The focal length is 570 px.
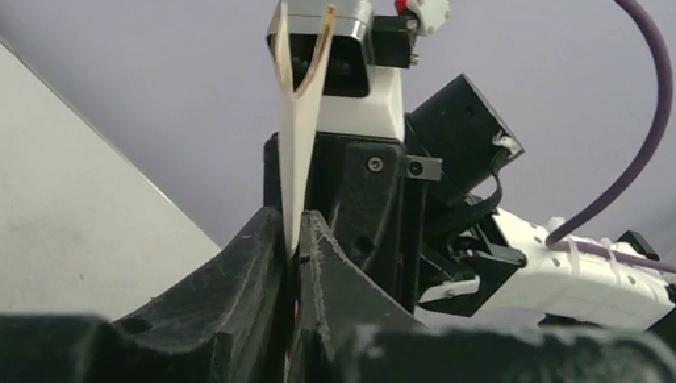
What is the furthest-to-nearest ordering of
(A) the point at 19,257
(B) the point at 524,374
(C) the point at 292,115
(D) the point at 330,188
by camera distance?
1. (A) the point at 19,257
2. (D) the point at 330,188
3. (C) the point at 292,115
4. (B) the point at 524,374

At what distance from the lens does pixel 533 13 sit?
75.1cm

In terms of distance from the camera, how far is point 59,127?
0.745 metres

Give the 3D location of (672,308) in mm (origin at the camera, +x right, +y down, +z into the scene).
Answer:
(264, 92, 465)

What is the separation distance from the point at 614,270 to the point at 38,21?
81.6 cm

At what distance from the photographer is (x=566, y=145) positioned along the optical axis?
0.814m

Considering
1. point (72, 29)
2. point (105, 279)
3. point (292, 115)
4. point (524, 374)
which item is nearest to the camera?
point (524, 374)

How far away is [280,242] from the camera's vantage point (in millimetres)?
120

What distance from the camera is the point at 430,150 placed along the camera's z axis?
32.2 cm

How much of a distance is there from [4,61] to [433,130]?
0.678 m

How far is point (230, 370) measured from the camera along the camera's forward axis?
64 mm

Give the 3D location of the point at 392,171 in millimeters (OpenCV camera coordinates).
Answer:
(22, -8, 232)

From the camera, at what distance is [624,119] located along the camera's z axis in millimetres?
795

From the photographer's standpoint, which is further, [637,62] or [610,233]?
[610,233]

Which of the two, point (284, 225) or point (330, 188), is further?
point (330, 188)

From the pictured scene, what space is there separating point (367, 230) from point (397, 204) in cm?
1.8

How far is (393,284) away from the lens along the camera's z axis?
0.238m

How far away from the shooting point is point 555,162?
0.824 metres

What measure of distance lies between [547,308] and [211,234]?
0.591m

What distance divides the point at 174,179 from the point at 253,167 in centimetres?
13.0

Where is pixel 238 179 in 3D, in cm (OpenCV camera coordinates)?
(-15.3, -1.9, 87.2)

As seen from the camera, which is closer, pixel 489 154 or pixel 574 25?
pixel 489 154

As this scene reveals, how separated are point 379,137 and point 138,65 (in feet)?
2.224
